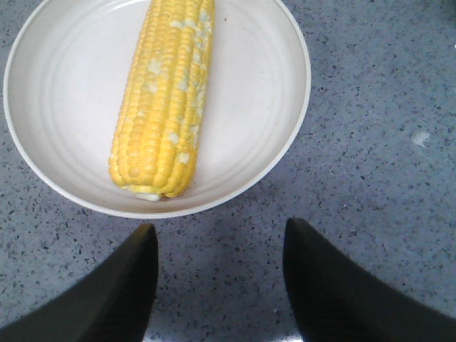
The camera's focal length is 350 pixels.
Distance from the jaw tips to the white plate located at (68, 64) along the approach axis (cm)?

15.4

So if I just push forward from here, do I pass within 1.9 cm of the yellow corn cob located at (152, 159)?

No.

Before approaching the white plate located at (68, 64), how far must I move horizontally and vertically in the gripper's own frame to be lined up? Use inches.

left 4.0; up 1.6

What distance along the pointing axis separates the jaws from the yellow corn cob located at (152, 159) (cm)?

6.5

